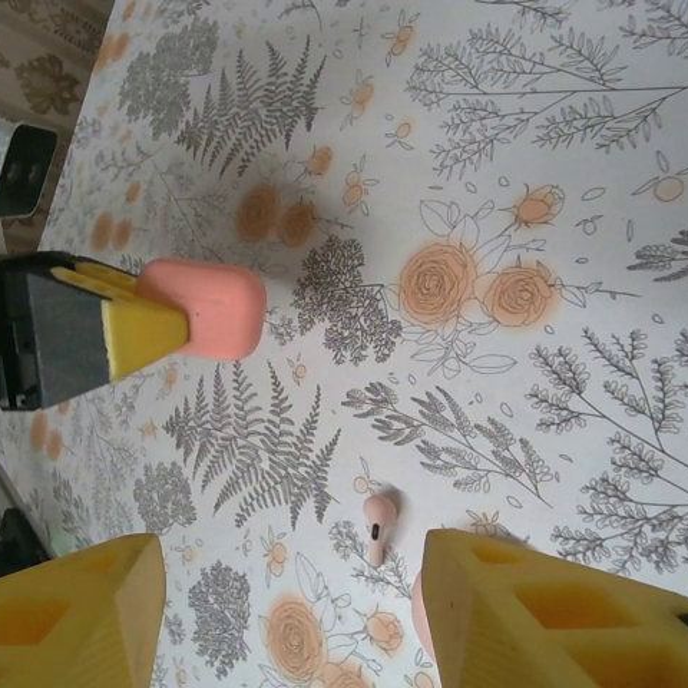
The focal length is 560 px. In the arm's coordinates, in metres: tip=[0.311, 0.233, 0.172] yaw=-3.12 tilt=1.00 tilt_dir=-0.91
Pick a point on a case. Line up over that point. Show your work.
Case: pixel (208, 308)
Where the gripper would land: (587, 529)
Error right in the picture: about -0.118 m
Error up in the picture: about 0.097 m
Picture right, in the arm's axes = (cos(yaw), sin(yaw)) = (cos(-3.12), sin(-3.12)) = (-1.000, -0.022)
Picture up, in the arm's axes = (-sin(yaw), cos(yaw)) = (0.022, -1.000)
Move = error right * picture right + error up * picture up = -0.118 * (-1.000, -0.022) + 0.097 * (0.022, -1.000) = (0.120, -0.094) m
New position = tip + move = (0.311, 0.233) + (0.120, -0.094) = (0.431, 0.139) m
Distance to move = sqrt(0.120^2 + (-0.094)^2) = 0.152 m
Lined up already (within 0.02 m)? 0.152 >= 0.02, so no
